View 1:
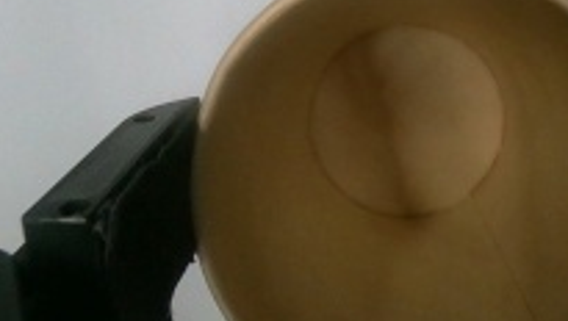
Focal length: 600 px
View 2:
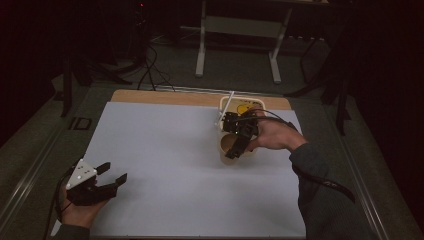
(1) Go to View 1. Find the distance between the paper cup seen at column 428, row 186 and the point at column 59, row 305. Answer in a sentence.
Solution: The point at column 59, row 305 lies at a distance from the paper cup seen at column 428, row 186 of about 11.4 cm.
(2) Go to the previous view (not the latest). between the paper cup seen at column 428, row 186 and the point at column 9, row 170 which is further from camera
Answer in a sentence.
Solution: Comparing the point at column 9, row 170 and the paper cup seen at column 428, row 186, the more distant object is the point at column 9, row 170.
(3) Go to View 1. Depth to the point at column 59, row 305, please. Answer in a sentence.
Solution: In camera coordinates, the point at column 59, row 305 has a depth of 7.3 cm.
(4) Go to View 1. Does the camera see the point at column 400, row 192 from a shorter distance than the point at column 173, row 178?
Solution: no
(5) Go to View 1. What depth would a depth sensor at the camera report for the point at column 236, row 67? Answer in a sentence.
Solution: The camera sees the point at column 236, row 67 at a depth of 8.6 cm.
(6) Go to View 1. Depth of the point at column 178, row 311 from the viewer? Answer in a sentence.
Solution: From where the picture was taken, the point at column 178, row 311 is about 29.3 cm away.
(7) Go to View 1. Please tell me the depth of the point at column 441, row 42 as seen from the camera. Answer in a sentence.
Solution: The distance from the camera to the point at column 441, row 42 is 15.6 cm.
